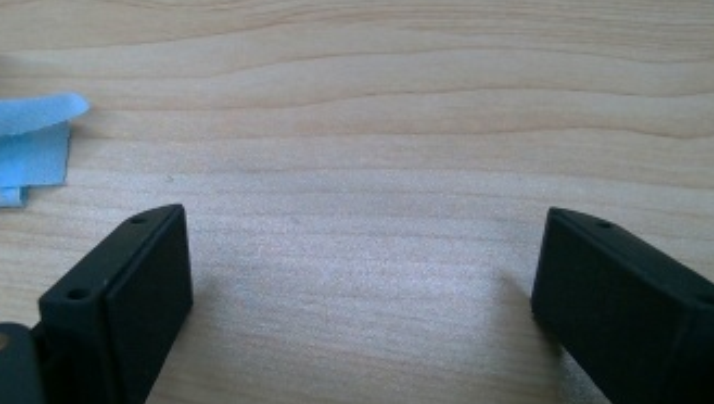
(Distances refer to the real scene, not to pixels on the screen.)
point (385,185) distance from point (183,281):
0.053 m
depth to point (183,281):
0.084 m
point (263,357) distance from viewpoint:
0.094 m
estimated depth of point (70,207):
0.107 m
farther from lens, point (576,42) or point (578,231):
point (576,42)
sensor-to-point (385,185) distance:
0.116 m
point (602,198) distance to camera:
0.118 m
